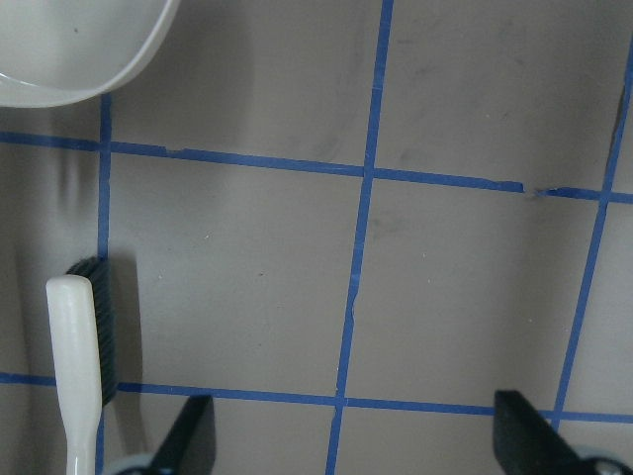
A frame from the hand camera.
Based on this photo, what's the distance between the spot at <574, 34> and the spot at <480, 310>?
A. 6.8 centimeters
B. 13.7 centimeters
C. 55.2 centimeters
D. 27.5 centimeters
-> D
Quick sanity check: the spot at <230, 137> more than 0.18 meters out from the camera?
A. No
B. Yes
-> B
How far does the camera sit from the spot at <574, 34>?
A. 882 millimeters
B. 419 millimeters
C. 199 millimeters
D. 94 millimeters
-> B
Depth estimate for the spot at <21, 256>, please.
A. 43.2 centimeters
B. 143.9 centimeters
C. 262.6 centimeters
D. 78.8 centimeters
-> A
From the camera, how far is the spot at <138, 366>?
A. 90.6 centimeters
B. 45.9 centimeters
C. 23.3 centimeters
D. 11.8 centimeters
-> B
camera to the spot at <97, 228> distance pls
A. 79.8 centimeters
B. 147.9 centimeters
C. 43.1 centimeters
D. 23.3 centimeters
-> C
